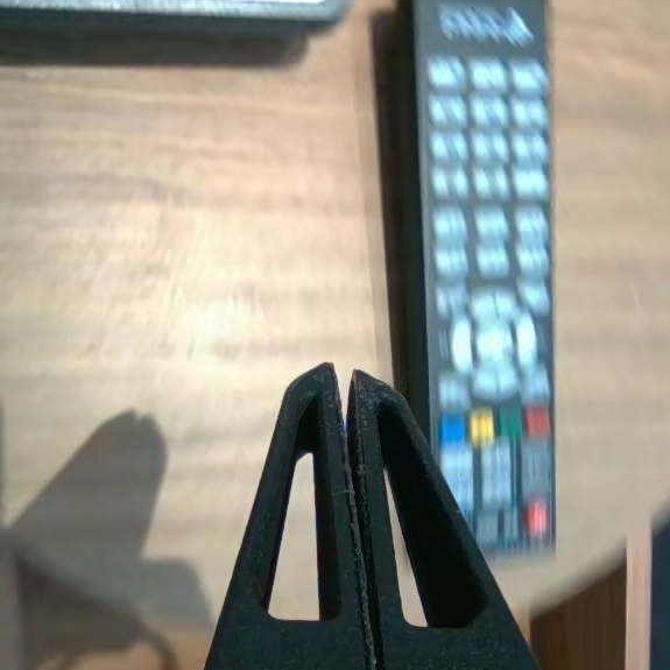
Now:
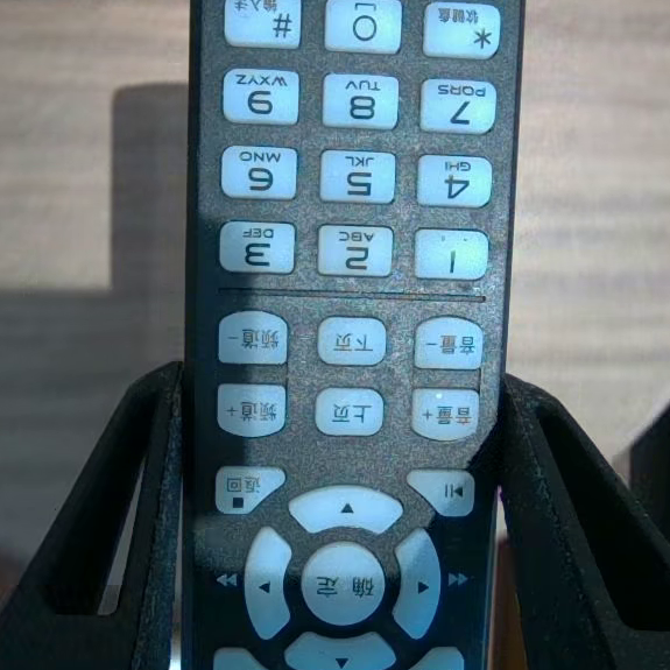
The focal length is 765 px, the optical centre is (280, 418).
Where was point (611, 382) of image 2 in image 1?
[652, 434]
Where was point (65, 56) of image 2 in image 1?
[202, 131]
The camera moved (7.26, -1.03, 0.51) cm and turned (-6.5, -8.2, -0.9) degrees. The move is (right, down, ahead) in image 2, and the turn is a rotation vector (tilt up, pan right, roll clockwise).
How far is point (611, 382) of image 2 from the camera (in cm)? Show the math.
Same point in image 1: (652, 434)
Lens distortion: small
Corrected for the turn = (652, 434) rotated by (6.5, 8.2, 0.9) degrees = (801, 352)
Disparity in x = 801 - 611 = 190 px
Pixels from centre = 801 - 280 = 521 px
Depth = (focal length * move right - pixels from centre * move ahead) / disparity = (765 * 7.26 - 521 * 0.51) / 190 = (5553.9 - 265.71) / 190 = 5288.19 / 190 = 27.8 cm
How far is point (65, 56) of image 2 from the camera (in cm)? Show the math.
Same point in image 1: (202, 131)
Lens distortion: small
Corrected for the turn = (202, 131) rotated by (6.5, 8.2, 0.9) degrees = (316, 28)
Disparity in x = 316 - 65 = 251 px
Pixels from centre = 316 - 280 = 36 px
Depth = (focal length * move right - pixels from centre * move ahead) / disparity = (765 * 7.26 - 36 * 0.51) / 251 = (5553.9 - 18.36) / 251 = 5535.54 / 251 = 22.1 cm
